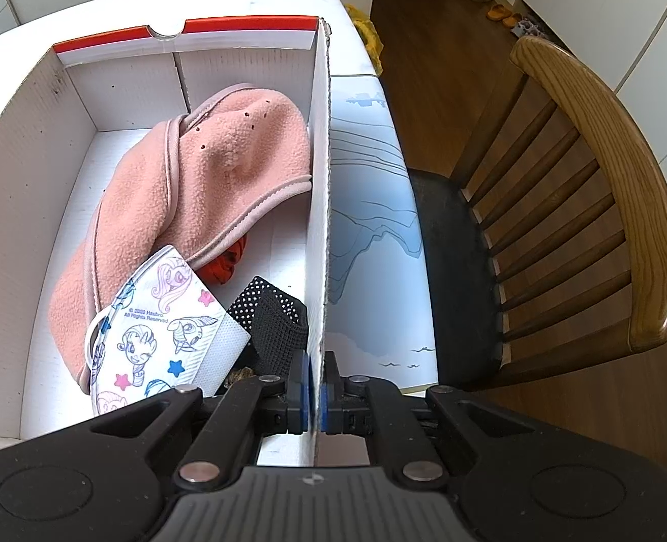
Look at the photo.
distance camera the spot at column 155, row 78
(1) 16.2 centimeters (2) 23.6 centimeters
2

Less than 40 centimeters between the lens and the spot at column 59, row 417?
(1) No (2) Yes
2

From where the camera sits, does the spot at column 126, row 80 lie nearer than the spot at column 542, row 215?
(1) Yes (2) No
1

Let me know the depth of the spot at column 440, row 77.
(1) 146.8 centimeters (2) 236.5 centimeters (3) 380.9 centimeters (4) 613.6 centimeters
1

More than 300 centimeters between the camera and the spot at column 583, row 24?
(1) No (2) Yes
1

